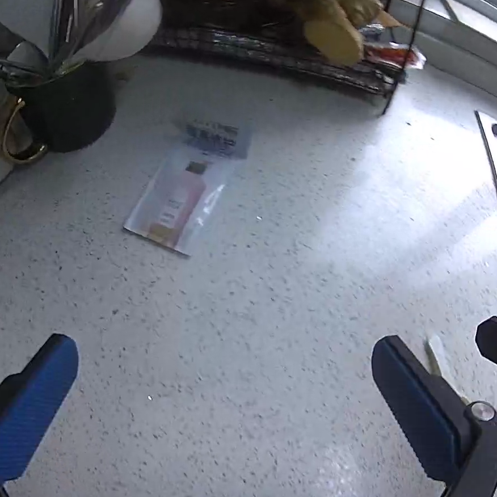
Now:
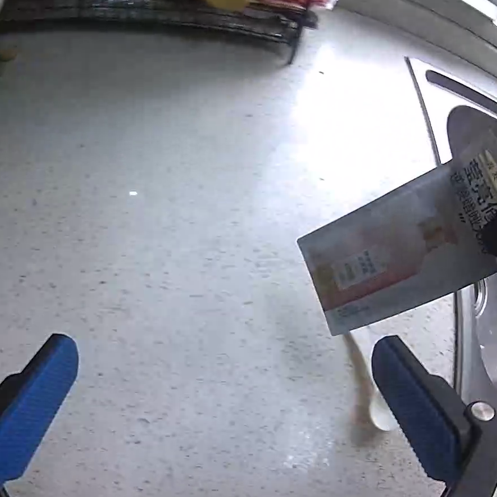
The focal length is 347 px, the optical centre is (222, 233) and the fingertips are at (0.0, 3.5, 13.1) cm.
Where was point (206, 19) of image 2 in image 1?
[316, 68]
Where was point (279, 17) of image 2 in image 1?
[375, 72]
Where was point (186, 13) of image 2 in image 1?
[298, 60]
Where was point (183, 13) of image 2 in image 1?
[296, 59]
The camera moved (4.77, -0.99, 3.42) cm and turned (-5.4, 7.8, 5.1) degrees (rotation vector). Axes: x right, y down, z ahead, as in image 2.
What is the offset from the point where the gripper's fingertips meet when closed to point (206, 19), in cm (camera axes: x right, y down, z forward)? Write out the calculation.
Match in image 1: (316, 68)
Lens distortion: too large to triangulate
Depth by eye ≈ 26.0 cm
Right of the camera ≈ -1.3 cm
Down from the camera ≈ -18.6 cm
From the fingertips = (right, down, depth) - fingertips = (-1.3, -18.6, 26.0) - (0.0, 3.5, 13.1) = (-1.3, -22.1, 12.9) cm
Would the fingertips close on that exact spot? no
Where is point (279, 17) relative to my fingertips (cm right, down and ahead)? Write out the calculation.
Match in image 1: (375, 72)
Lens distortion: too large to triangulate
Depth by eye ≈ 25.6 cm
Right of the camera ≈ 5.0 cm
Down from the camera ≈ -18.7 cm
From the fingertips = (right, down, depth) - fingertips = (5.0, -18.7, 25.6) - (0.0, 3.5, 13.1) = (5.0, -22.2, 12.5) cm
Would the fingertips close on that exact spot? no
